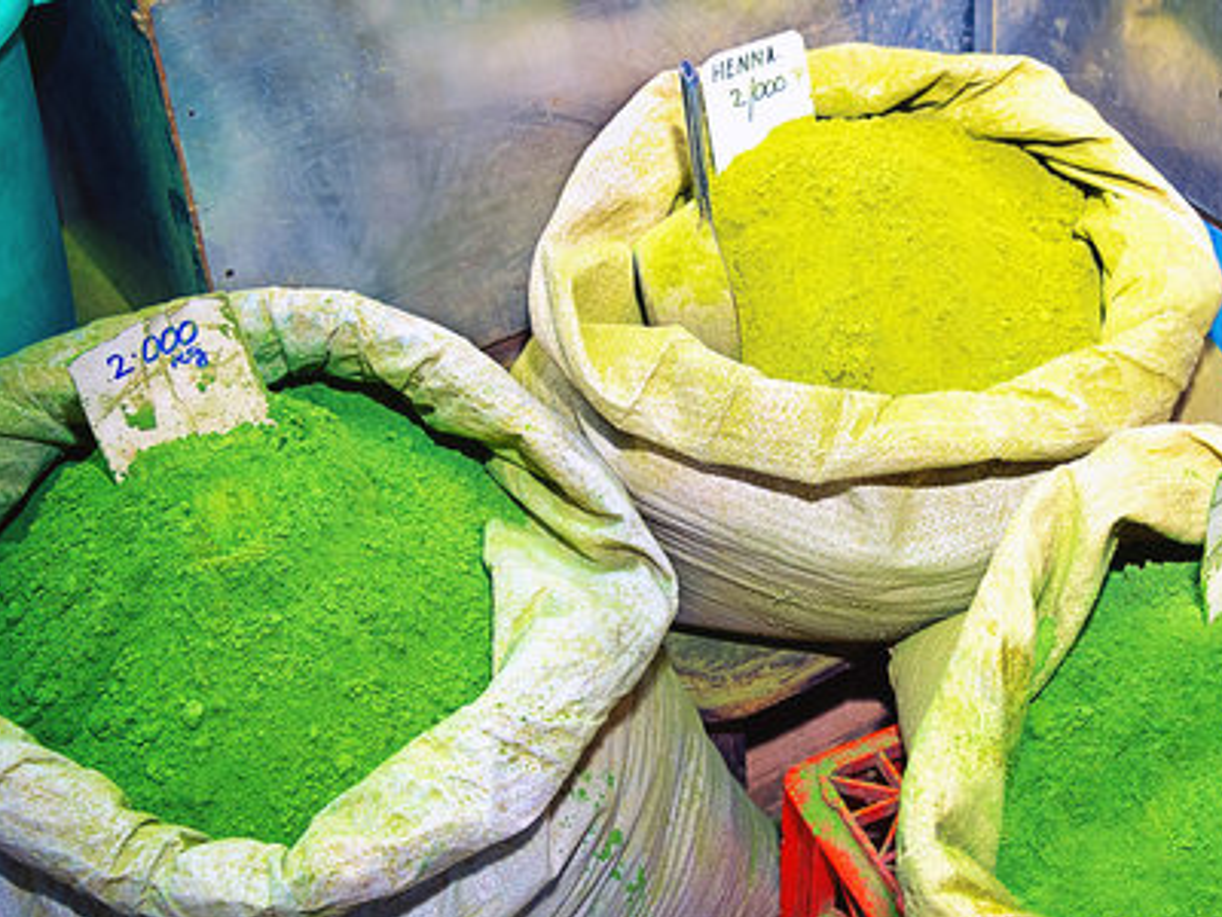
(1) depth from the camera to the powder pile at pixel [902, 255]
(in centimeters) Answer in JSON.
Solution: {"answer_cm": 161}
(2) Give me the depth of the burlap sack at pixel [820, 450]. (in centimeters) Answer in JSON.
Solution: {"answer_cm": 149}
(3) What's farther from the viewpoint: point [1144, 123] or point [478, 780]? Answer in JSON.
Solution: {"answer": "point [1144, 123]"}
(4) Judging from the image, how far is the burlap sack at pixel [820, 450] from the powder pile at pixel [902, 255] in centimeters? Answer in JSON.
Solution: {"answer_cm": 19}
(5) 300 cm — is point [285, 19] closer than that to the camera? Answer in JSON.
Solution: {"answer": true}
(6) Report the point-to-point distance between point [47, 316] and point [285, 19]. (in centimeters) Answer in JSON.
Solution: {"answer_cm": 27}
